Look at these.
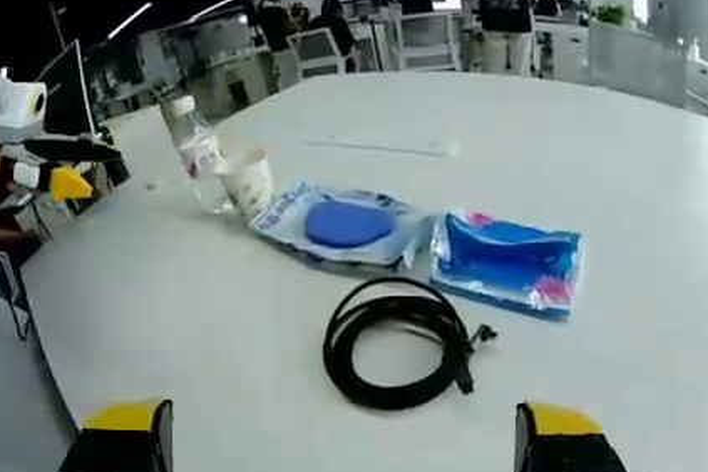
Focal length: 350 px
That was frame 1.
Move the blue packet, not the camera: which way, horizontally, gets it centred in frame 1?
left
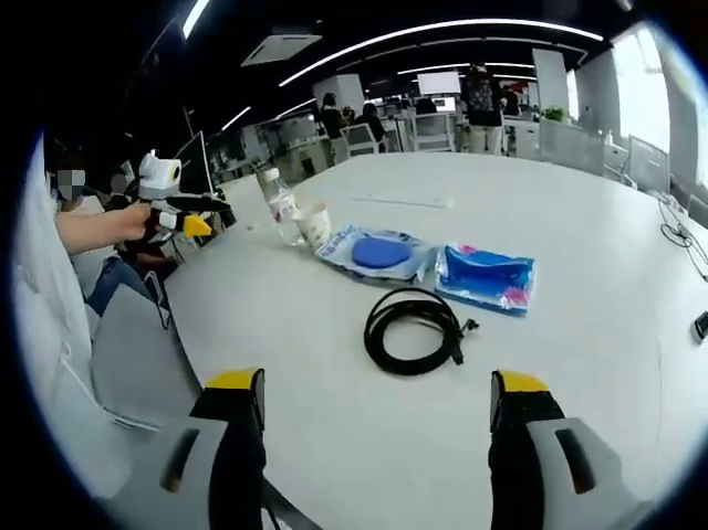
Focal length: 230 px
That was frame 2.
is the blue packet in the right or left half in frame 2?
right
